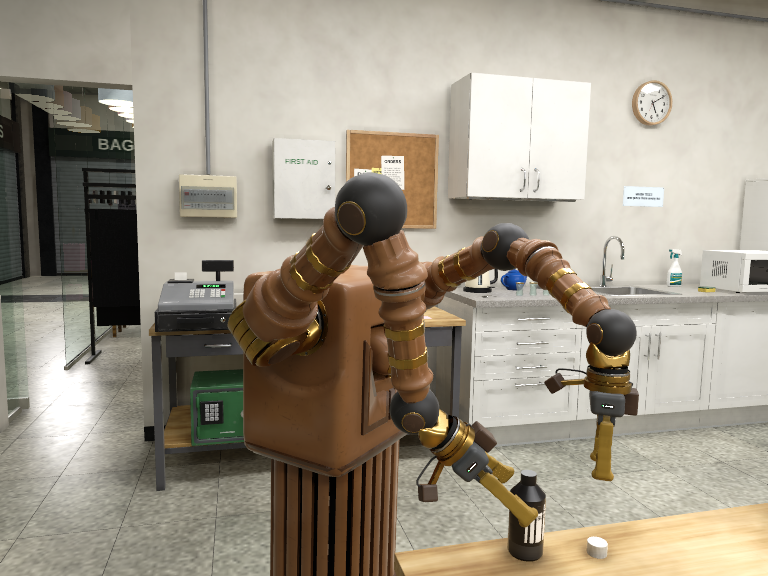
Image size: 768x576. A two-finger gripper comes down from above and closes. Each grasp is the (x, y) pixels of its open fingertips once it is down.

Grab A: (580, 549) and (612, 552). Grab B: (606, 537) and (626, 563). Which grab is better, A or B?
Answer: A

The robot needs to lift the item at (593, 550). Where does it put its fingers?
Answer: [[580, 547], [614, 555]]

